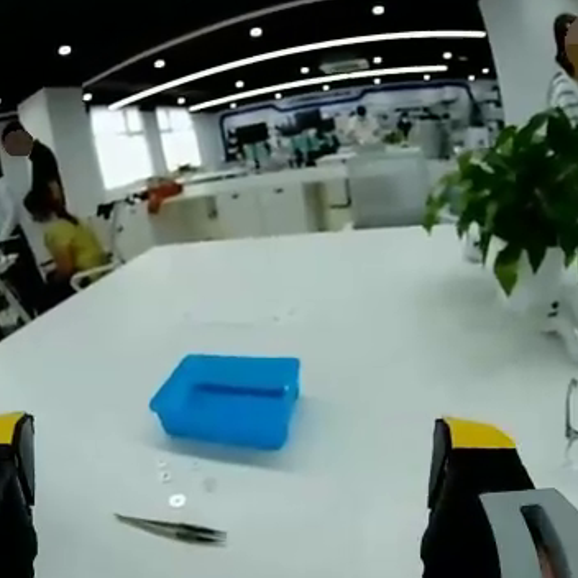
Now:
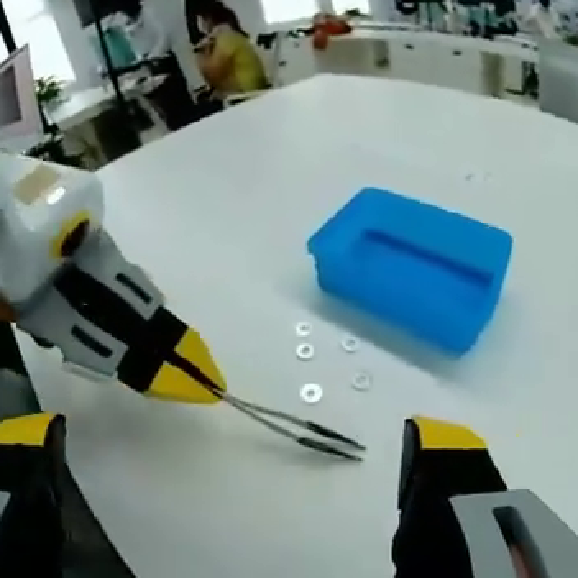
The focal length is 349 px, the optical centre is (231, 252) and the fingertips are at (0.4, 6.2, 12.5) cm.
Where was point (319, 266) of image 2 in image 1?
[162, 418]
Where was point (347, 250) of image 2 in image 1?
[181, 403]
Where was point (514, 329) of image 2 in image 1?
[319, 421]
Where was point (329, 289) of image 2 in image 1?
[172, 432]
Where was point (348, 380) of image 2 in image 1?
[200, 487]
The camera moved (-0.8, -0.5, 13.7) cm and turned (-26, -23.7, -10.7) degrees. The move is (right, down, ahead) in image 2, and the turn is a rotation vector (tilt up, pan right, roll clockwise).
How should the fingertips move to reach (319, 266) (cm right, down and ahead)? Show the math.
Same point in image 1: (162, 418)
Lens distortion: too large to triangulate
Depth ≈ 30.5 cm
Right of the camera ≈ 7.9 cm
Down from the camera ≈ 1.3 cm
From the fingertips = (right, down, depth) − fingertips = (7.9, 1.3, 30.5) − (0.4, 6.2, 12.5) = (7.5, -4.9, 18.0) cm
Between the fingers? no
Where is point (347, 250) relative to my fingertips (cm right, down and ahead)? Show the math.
Same point in image 1: (181, 403)
Lens distortion: too large to triangulate
Depth ≈ 34.4 cm
Right of the camera ≈ 11.9 cm
Down from the camera ≈ -0.2 cm
From the fingertips = (right, down, depth) − fingertips = (11.9, -0.2, 34.4) − (0.4, 6.2, 12.5) = (11.5, -6.4, 21.9) cm
Between the fingers? no
